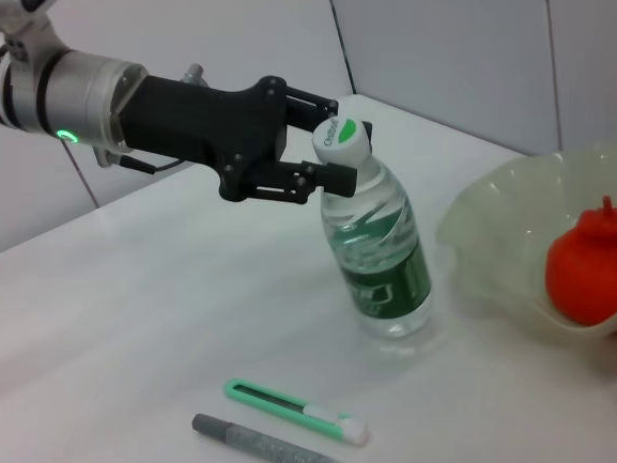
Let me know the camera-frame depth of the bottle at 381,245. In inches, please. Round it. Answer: 17 in.
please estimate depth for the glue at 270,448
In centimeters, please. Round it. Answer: 43 cm.
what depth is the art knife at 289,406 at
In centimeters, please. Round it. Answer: 46 cm.
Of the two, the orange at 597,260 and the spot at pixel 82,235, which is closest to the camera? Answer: The orange at 597,260.
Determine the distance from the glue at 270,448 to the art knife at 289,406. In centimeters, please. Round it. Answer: 4 cm.
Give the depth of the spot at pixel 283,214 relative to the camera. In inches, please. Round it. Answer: 28 in.
